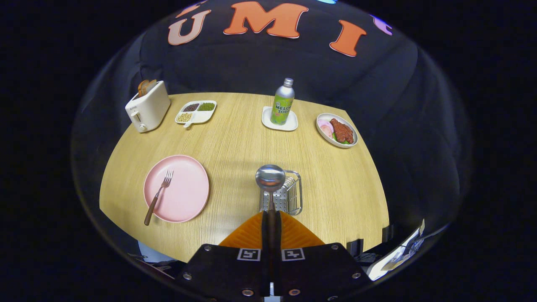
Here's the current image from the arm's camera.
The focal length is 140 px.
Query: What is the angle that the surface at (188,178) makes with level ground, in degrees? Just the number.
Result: 4
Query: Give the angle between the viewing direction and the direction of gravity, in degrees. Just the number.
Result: 37
